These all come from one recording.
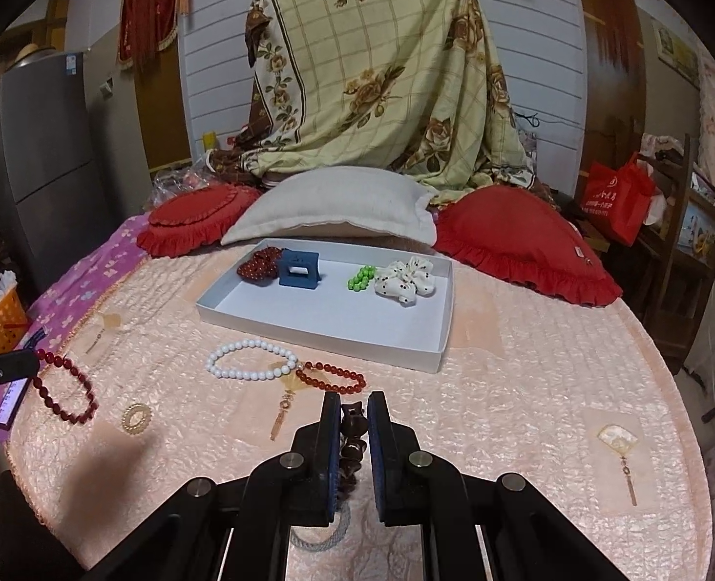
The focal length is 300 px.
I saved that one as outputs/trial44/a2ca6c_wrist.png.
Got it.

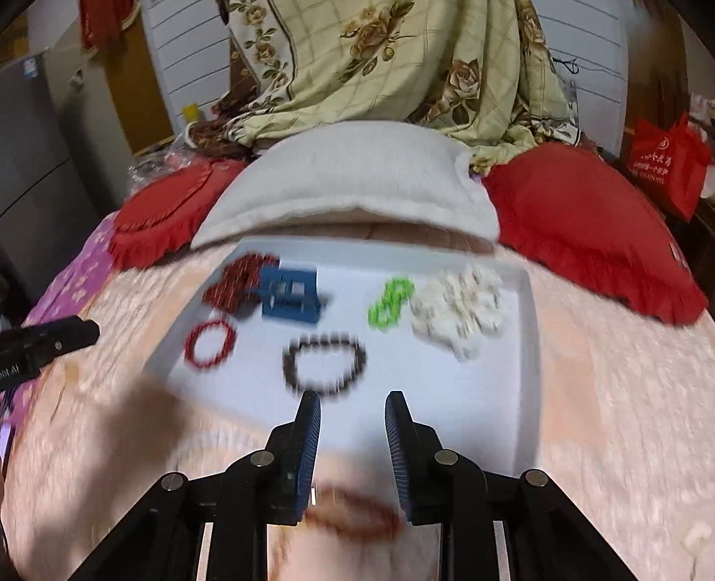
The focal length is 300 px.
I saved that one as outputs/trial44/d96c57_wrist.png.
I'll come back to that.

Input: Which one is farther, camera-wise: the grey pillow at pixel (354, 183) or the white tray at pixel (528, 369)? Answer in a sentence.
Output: Comparing the white tray at pixel (528, 369) and the grey pillow at pixel (354, 183), the more distant object is the grey pillow.
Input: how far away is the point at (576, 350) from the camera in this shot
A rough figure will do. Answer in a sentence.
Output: In this image, the depth of the point at (576, 350) is roughly 23cm.
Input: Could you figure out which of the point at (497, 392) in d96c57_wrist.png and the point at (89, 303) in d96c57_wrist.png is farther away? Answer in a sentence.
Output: Of the point at (497, 392) in d96c57_wrist.png and the point at (89, 303) in d96c57_wrist.png, the more distant from the viewpoint is the point at (89, 303) in d96c57_wrist.png.
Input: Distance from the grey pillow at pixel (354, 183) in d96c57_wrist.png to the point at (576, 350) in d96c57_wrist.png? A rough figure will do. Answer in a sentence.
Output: The straight-line distance between the point at (576, 350) in d96c57_wrist.png and the grey pillow at pixel (354, 183) in d96c57_wrist.png is 29cm.
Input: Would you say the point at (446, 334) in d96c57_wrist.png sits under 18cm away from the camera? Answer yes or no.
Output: No.
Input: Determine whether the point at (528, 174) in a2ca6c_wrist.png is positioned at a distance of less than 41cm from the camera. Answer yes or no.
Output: No.
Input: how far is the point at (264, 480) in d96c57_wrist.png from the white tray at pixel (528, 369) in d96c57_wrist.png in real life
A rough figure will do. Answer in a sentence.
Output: The segment joining the white tray at pixel (528, 369) in d96c57_wrist.png and the point at (264, 480) in d96c57_wrist.png has a length of 22cm.
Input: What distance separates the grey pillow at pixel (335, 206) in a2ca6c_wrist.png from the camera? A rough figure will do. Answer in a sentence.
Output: Looking through the camera, the grey pillow at pixel (335, 206) in a2ca6c_wrist.png is about 53cm away.
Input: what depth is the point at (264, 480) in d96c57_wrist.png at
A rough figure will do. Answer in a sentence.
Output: The point at (264, 480) in d96c57_wrist.png lies at roughly 6cm from the camera.
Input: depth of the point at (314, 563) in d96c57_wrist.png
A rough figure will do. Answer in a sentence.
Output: The range from the camera to the point at (314, 563) in d96c57_wrist.png is 13cm.
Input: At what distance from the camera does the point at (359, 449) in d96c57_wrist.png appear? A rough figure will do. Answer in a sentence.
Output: Measured from the camera, the point at (359, 449) in d96c57_wrist.png is 19cm away.
